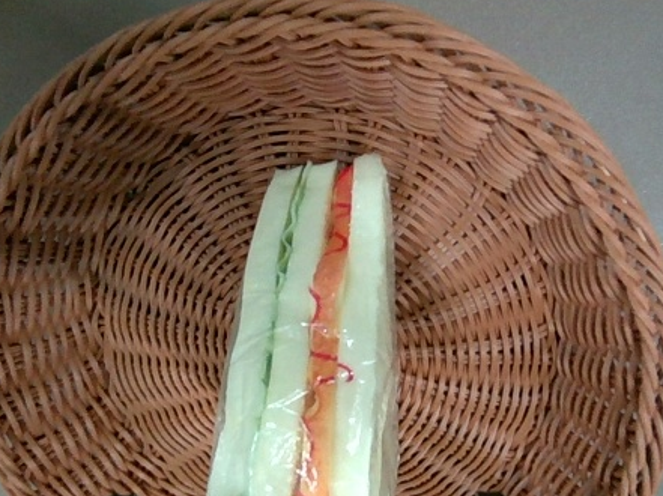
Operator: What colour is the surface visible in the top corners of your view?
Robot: Grey
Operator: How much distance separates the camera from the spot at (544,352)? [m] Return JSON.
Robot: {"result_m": 0.249}
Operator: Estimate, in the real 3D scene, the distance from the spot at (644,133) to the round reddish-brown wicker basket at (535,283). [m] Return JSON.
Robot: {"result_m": 0.077}
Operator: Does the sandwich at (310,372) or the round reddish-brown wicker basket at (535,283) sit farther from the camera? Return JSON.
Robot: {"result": "round reddish-brown wicker basket"}
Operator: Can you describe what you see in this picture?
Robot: A sandwich in clear plastic wrapping, with green and orange-red layers between pale slices, lies in a round brown woven basket on a grey surface.
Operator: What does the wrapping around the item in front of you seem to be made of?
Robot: Clear plastic film
